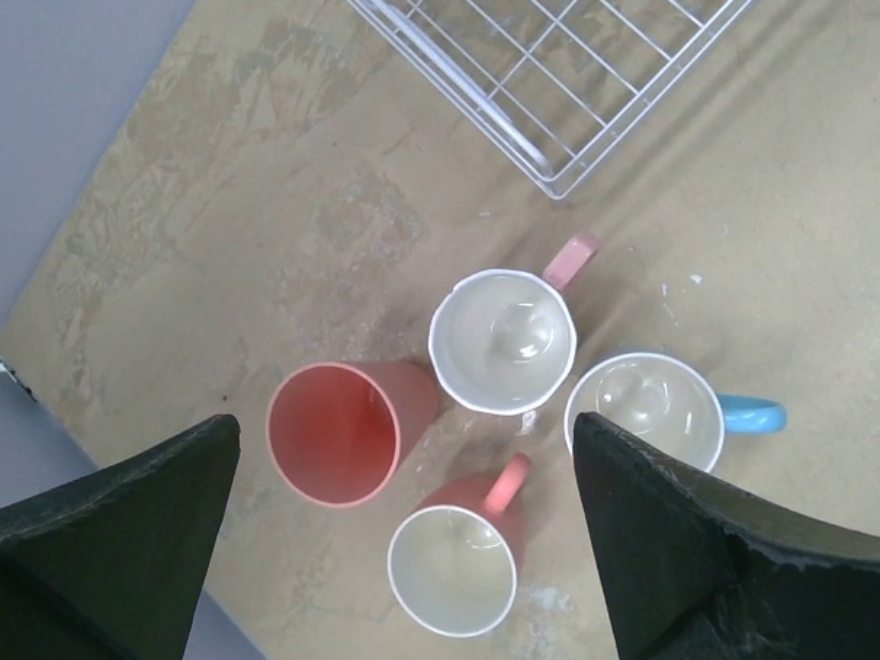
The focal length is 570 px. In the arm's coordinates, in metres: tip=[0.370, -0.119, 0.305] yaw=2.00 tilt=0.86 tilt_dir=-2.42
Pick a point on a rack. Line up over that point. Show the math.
Rack: pixel (548, 167)
Going straight down, the gripper lands at: (540, 358)
Offset right in the image ~ 0.006 m
Offset up in the image ~ 0.138 m
Image right, in the arm's axes = (cos(yaw), sin(yaw)) = (cos(2.00), sin(2.00)) = (-0.416, 0.909)
Image up, in the arm's axes = (-sin(yaw), cos(yaw)) = (-0.909, -0.416)
Move = offset right * image right + offset up * image up = 0.006 * (-0.416, 0.909) + 0.138 * (-0.909, -0.416) = (-0.128, -0.052) m
Target = tip + move = (0.370, -0.119) + (-0.128, -0.052) = (0.242, -0.171) m
Length of the move = sqrt((-0.128)**2 + (-0.052)**2) = 0.138 m
Lined up before moving (within 0.02 m)? 0.138 >= 0.02, so no
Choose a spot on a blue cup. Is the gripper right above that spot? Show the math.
Blue cup: pixel (644, 413)
Going straight down, the gripper lands at: (540, 358)
Offset right in the image ~ 0.074 m
Offset up in the image ~ -0.038 m
Image right, in the arm's axes = (cos(yaw), sin(yaw)) = (cos(2.00), sin(2.00)) = (-0.416, 0.909)
Image up, in the arm's axes = (-sin(yaw), cos(yaw)) = (-0.909, -0.416)
Move = offset right * image right + offset up * image up = 0.074 * (-0.416, 0.909) + (-0.038) * (-0.909, -0.416) = (0.004, 0.083) m
Target = tip + move = (0.370, -0.119) + (0.004, 0.083) = (0.374, -0.036) m
Length of the move = sqrt(0.004**2 + 0.083**2) = 0.083 m
Lined up (within 0.02 m)? 0.083 >= 0.02, so no
